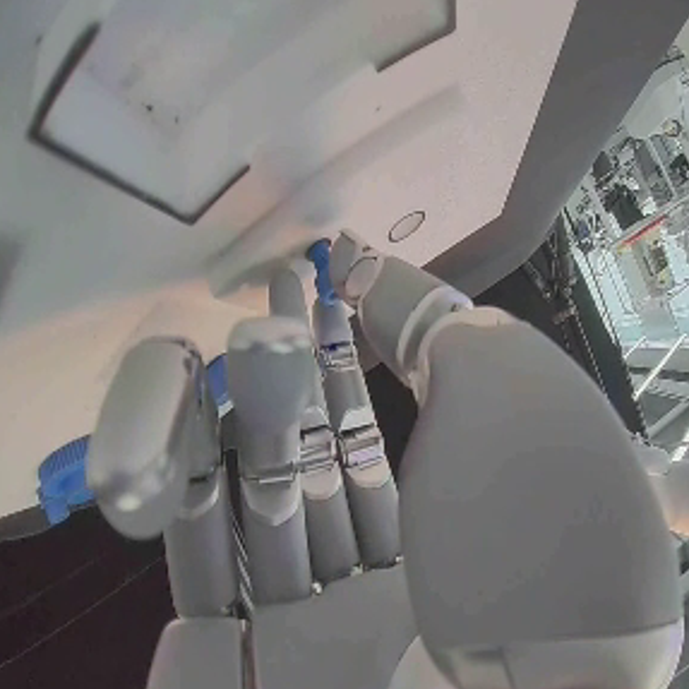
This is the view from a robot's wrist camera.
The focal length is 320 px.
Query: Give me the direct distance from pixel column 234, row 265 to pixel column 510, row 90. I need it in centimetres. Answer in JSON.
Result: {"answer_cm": 12.4}
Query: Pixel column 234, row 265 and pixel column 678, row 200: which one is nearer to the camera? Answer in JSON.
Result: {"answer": "pixel column 234, row 265"}
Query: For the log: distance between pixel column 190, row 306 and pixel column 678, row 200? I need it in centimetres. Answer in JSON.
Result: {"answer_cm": 330.1}
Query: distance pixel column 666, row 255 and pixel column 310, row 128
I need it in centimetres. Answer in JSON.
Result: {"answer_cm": 373.0}
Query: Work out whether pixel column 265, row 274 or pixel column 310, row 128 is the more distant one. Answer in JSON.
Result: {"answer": "pixel column 265, row 274"}
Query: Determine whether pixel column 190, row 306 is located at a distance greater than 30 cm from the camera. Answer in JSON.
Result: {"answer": false}
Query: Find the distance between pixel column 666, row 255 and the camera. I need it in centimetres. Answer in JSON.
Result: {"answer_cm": 207.3}
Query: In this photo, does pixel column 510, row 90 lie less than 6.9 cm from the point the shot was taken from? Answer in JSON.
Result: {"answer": false}
